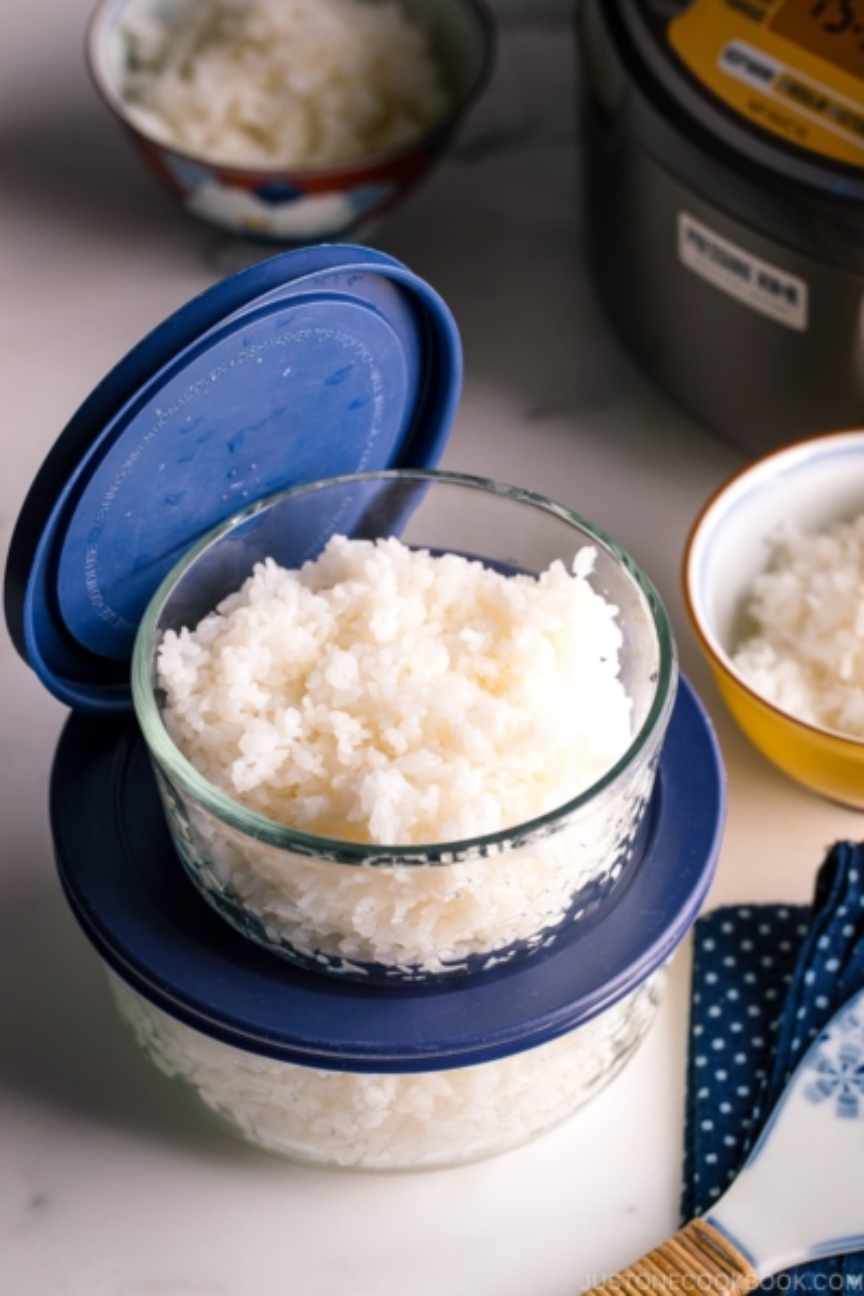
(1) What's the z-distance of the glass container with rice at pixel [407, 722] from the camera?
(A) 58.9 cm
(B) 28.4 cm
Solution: A
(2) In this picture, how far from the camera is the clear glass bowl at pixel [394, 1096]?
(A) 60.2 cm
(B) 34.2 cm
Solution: A
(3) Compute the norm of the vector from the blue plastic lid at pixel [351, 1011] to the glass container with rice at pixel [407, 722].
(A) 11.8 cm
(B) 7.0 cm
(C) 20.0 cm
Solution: B
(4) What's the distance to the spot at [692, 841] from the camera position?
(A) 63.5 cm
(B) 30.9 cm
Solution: A
